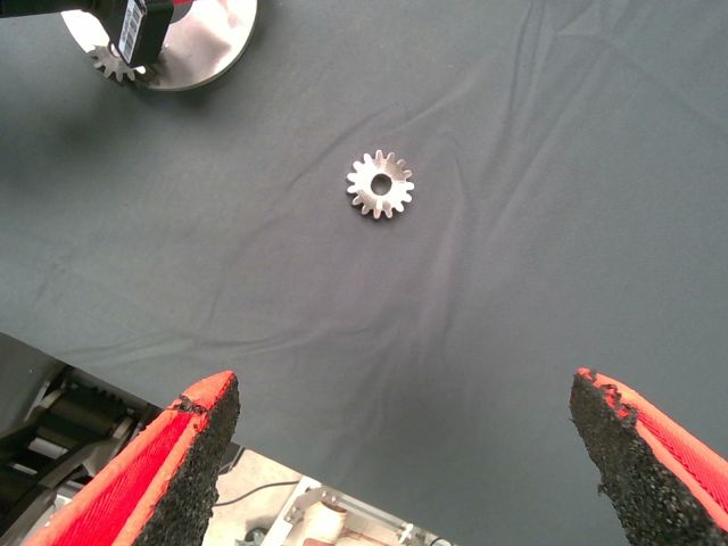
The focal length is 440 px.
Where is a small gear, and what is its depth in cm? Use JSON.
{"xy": [382, 170], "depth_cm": 32.5}
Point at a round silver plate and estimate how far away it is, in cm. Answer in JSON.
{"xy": [206, 42], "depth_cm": 31.9}
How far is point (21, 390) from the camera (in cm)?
82.4
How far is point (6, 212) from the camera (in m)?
0.321
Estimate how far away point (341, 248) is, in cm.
35.6
